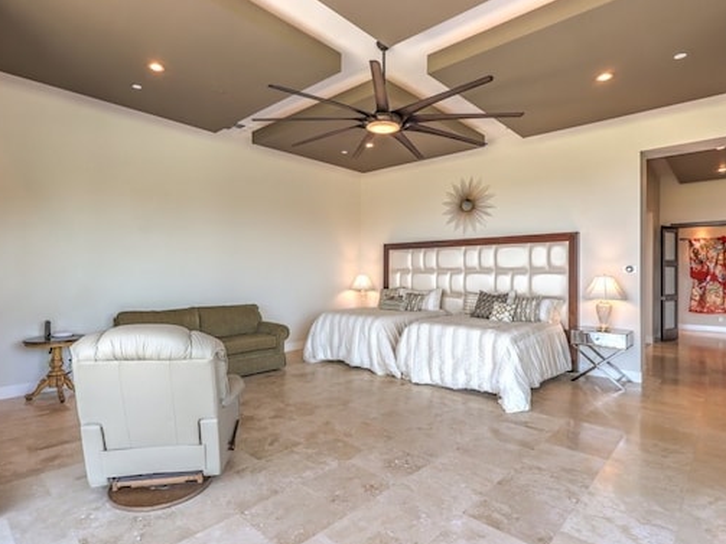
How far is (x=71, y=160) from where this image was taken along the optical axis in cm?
444

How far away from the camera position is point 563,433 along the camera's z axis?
339 centimetres

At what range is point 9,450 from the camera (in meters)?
2.90

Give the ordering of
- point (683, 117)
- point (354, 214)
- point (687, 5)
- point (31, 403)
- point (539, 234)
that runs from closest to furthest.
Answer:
point (687, 5) < point (31, 403) < point (683, 117) < point (539, 234) < point (354, 214)

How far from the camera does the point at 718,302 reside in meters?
9.15

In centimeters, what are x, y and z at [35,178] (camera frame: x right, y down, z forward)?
(-336, -96, 421)

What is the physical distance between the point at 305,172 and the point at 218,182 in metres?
1.63

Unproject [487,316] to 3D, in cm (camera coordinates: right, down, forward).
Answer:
(159, 58, 548)

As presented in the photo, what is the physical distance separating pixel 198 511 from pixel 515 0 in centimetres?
395

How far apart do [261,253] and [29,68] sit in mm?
3380

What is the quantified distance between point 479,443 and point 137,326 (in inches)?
98.3

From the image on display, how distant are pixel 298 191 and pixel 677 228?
7861mm

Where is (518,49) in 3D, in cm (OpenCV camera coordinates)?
(124, -177, 342)

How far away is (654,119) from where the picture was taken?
4966 mm

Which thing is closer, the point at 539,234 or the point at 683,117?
the point at 683,117

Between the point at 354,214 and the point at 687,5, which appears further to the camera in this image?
the point at 354,214

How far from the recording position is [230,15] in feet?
9.71

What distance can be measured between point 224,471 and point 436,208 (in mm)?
5317

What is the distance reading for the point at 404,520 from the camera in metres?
2.17

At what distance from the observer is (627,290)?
16.8ft

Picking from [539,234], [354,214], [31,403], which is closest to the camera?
[31,403]

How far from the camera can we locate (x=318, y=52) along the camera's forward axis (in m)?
3.56
